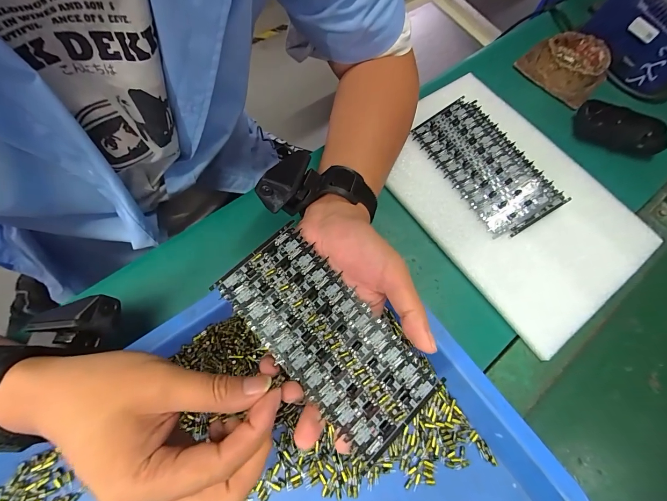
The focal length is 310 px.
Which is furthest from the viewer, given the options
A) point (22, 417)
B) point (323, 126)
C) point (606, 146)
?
point (323, 126)

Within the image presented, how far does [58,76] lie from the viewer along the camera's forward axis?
23.2 centimetres

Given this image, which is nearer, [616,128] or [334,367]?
[334,367]

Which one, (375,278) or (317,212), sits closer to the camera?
(375,278)

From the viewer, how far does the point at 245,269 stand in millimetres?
237

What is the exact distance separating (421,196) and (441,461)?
0.264 metres

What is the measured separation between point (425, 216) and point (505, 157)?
11.4 centimetres

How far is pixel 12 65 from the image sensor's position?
19.0 cm

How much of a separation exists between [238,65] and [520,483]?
44.1 cm

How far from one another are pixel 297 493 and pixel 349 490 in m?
0.042

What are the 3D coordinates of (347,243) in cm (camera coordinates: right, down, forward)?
(1.0, -0.5, 23.1)

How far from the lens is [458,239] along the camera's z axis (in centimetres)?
33.9

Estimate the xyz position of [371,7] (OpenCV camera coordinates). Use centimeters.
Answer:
(3.6, -22.9, 29.0)

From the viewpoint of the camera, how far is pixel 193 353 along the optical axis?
10.90 inches

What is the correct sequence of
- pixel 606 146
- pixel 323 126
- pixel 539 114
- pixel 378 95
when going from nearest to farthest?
pixel 378 95 → pixel 606 146 → pixel 539 114 → pixel 323 126

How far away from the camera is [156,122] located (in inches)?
10.63

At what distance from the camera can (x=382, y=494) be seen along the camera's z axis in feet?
0.824

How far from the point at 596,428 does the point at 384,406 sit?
2.353 ft

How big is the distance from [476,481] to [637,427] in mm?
550

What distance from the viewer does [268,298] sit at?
0.231m

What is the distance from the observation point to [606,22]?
1.384ft

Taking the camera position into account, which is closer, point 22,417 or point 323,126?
point 22,417

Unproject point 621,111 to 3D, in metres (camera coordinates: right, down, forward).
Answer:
(0.363, -0.175, 0.387)
